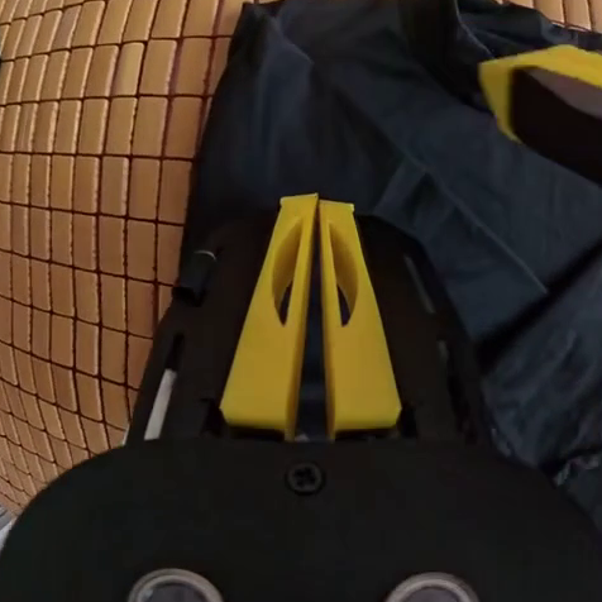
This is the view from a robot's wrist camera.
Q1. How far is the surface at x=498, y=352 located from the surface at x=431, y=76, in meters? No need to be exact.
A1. Roughly 0.20 meters in a straight line.

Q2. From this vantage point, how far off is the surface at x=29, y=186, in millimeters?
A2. 247 millimeters or so.

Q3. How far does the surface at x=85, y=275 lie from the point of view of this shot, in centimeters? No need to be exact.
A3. 26 centimeters or so.

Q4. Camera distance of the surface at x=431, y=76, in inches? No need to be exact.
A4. Roughly 7 inches.

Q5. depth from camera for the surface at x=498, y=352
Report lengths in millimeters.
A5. It's roughly 234 millimeters from the lens.

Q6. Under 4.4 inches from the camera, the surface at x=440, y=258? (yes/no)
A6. no

